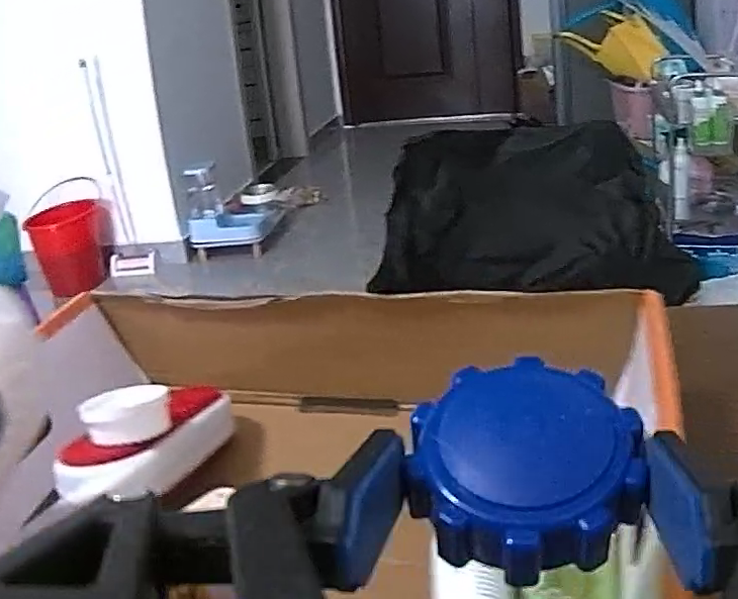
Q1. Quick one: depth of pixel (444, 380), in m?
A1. 0.398 metres.

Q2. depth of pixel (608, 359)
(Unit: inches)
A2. 14.3 inches.

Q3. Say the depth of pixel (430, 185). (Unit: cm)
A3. 145.3 centimetres.

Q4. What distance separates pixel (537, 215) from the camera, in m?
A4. 1.442 metres.

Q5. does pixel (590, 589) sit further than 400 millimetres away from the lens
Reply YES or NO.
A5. NO.

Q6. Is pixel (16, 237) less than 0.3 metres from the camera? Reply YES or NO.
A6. NO.

